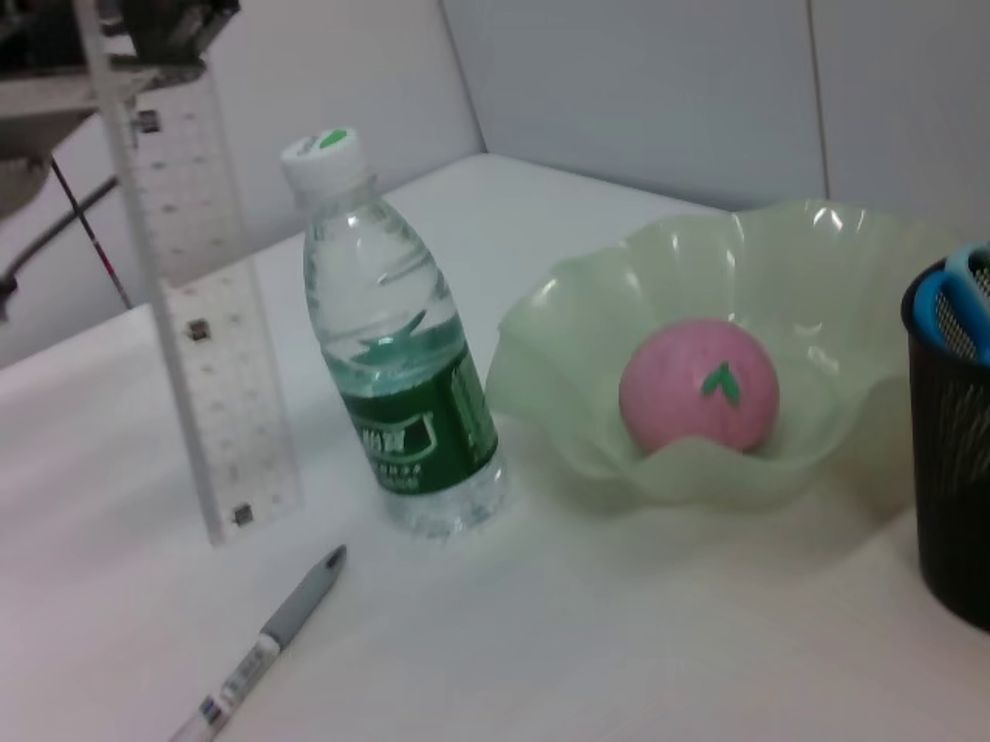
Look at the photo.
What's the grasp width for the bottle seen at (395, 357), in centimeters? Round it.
Around 6 centimeters
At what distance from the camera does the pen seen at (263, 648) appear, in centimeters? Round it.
Around 38 centimeters
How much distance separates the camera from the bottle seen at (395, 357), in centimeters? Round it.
Around 38 centimeters
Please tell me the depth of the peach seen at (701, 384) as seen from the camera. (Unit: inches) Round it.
Around 15 inches
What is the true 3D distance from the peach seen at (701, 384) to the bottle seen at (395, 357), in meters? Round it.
Around 0.13 meters
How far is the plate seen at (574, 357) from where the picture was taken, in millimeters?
Around 475 millimeters
